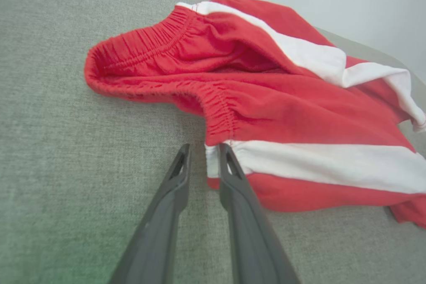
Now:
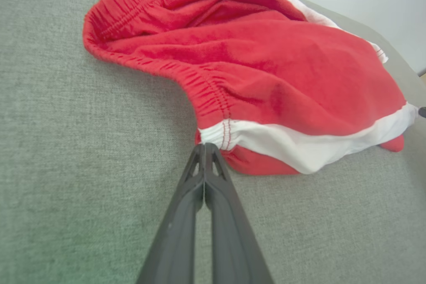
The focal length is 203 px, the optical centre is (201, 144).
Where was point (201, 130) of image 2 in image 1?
moved
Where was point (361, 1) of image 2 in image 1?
[383, 30]
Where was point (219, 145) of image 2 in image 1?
hidden
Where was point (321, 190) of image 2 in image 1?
[359, 253]
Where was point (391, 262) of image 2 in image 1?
out of view
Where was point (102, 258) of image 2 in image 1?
out of view
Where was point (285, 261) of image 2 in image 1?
out of view
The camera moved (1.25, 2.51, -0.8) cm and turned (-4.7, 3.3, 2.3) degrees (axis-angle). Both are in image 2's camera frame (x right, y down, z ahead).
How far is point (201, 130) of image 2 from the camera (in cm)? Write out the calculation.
Match in image 1: it moved, so can't triangulate
Estimated depth ≈ 11.1 cm
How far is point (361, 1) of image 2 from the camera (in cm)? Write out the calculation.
Match in image 1: (383, 30)
Lens distortion: too large to triangulate
Estimated depth ≈ 57.7 cm
